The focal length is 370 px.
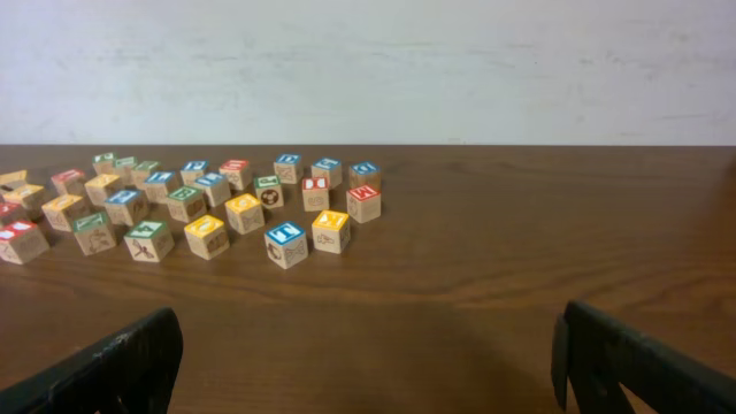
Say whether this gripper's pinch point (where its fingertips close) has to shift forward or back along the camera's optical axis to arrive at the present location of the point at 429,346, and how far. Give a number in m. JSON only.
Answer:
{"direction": "forward", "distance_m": 0.189}

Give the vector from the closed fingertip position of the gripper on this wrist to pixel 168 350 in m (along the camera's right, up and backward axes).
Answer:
(-0.044, 0.002, 0.011)

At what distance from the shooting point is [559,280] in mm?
339

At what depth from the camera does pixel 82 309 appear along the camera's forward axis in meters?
0.32

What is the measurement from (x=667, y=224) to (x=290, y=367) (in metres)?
0.42

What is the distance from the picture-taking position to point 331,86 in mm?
573

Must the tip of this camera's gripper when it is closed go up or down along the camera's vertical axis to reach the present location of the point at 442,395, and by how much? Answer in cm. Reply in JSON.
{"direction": "down", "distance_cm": 9.3}

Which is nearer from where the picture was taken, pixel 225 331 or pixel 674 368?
pixel 674 368

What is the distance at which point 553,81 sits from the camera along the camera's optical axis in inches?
21.57

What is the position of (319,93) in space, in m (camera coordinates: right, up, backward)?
(-0.070, 0.173, -0.579)

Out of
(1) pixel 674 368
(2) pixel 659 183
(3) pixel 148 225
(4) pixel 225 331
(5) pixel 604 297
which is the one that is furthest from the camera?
(2) pixel 659 183

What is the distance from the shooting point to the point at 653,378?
0.207 ft

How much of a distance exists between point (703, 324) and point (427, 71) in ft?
1.41

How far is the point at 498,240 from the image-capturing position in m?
0.39

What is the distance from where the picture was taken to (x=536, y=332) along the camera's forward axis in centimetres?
29.1

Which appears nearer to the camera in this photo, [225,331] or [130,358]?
[130,358]

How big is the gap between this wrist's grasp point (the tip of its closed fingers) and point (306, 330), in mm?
220

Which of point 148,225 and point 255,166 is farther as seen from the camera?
point 255,166

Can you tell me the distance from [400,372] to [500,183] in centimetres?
31.6

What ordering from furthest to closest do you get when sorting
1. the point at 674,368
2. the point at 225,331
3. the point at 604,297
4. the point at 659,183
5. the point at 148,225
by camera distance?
the point at 659,183 → the point at 148,225 → the point at 604,297 → the point at 225,331 → the point at 674,368

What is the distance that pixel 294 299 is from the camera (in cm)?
32.9

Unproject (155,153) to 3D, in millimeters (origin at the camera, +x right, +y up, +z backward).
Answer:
(-342, 85, -609)

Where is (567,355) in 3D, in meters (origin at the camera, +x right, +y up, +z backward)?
(0.049, -0.037, -0.089)

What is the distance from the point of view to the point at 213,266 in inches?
14.53

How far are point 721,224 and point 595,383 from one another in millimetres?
470

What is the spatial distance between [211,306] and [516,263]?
28.5cm

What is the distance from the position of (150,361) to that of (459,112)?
1.868 ft
